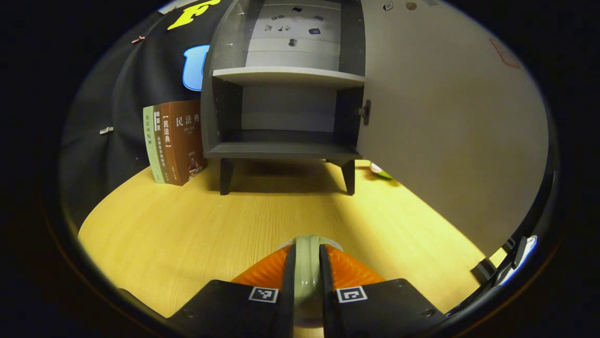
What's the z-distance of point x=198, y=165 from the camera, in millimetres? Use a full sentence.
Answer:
From the viewpoint of this photo, point x=198, y=165 is 473 millimetres away.
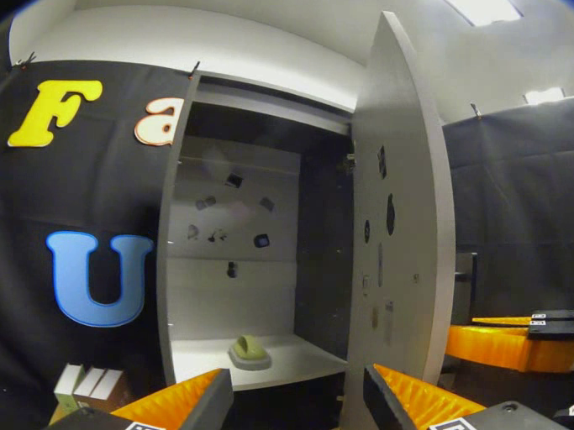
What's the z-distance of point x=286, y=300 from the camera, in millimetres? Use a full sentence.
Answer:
From the viewpoint of this photo, point x=286, y=300 is 726 millimetres away.
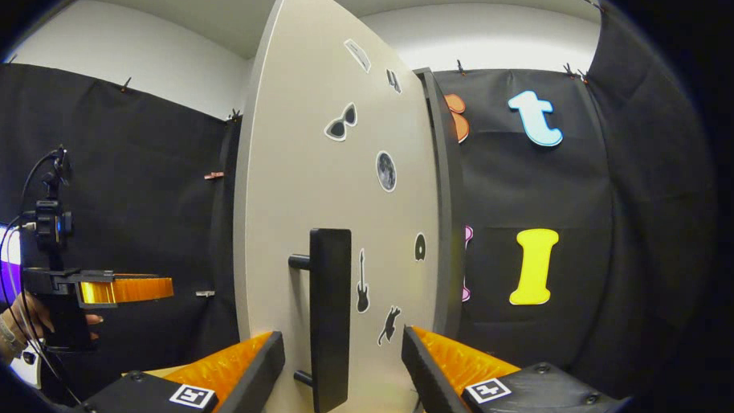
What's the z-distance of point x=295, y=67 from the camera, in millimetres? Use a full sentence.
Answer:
From the viewpoint of this photo, point x=295, y=67 is 172 millimetres away.
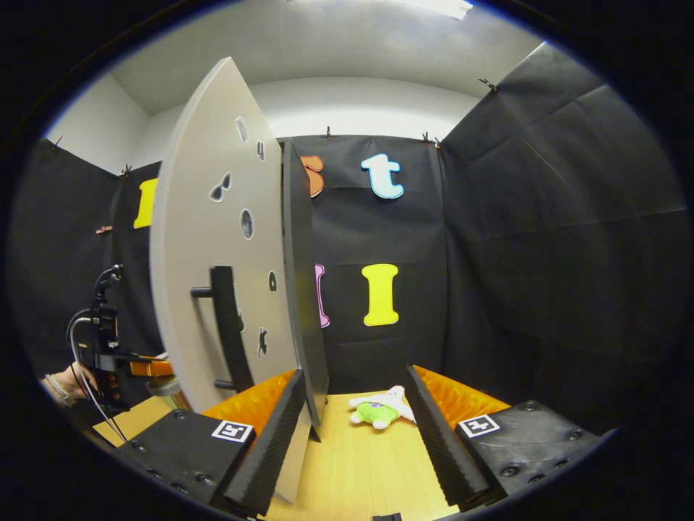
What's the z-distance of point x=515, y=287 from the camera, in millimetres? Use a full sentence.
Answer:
From the viewpoint of this photo, point x=515, y=287 is 627 millimetres away.
